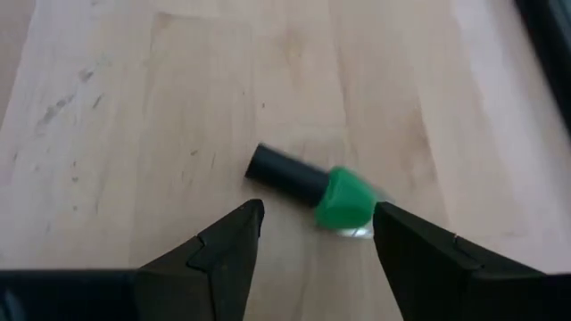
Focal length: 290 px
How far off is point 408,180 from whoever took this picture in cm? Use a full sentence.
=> From the viewpoint of this photo, point 408,180 is 14.4 cm away.
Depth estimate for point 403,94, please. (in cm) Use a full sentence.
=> In this image, the depth of point 403,94 is roughly 16.3 cm.
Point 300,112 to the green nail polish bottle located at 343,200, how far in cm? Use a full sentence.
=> In the real scene, point 300,112 and the green nail polish bottle located at 343,200 are separated by 5.0 cm, point to point.
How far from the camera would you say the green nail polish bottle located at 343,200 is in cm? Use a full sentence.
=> Seen from the camera, the green nail polish bottle located at 343,200 lies at a depth of 11.6 cm.
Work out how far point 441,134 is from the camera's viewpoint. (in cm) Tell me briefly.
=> The scene depth at point 441,134 is 16.0 cm.
